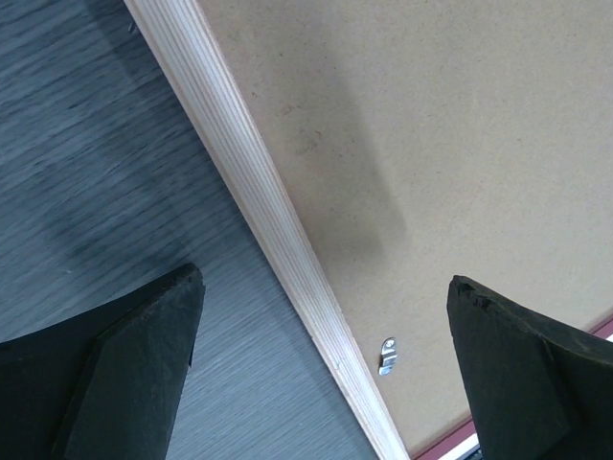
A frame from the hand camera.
Taking depth into account, what's the distance between the point at column 556, row 245 and the point at column 179, row 108 in cm? A rough figure will do.
Answer: approximately 21 centimetres
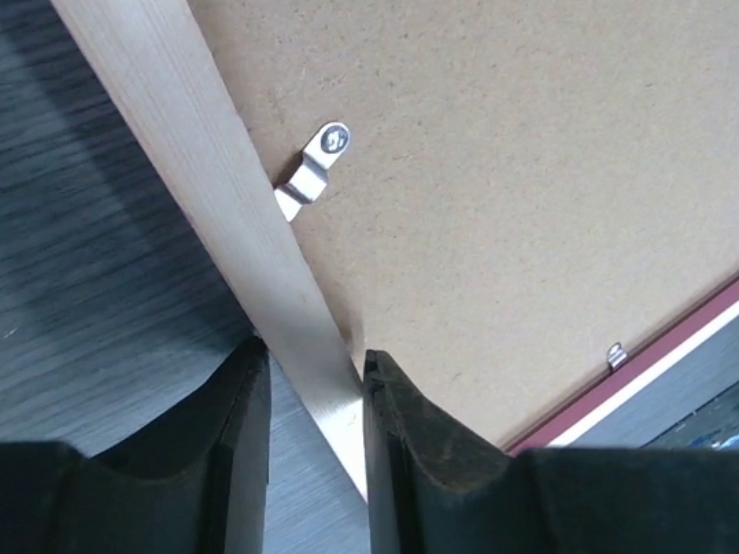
Taking depth into account, what's the distance between the point at column 469, row 310 and the point at column 605, row 353 in cm? A rough figure will do.
Answer: approximately 10 centimetres
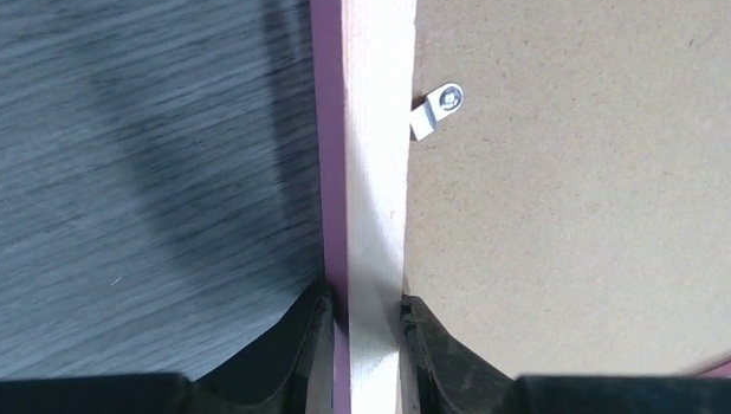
Taking depth into account, what's the distance between the point at column 118, row 60 and the point at column 161, row 241 in cm? A rough figure will do.
Answer: approximately 4 centimetres
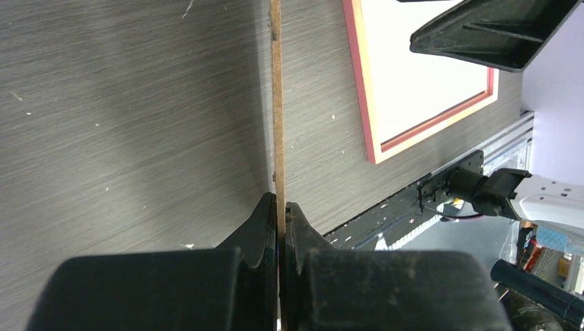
Taking depth into account, what's the distance between the point at column 432, row 196 and the point at column 350, row 155 in cm? A rough figure will do.
Answer: approximately 24 centimetres
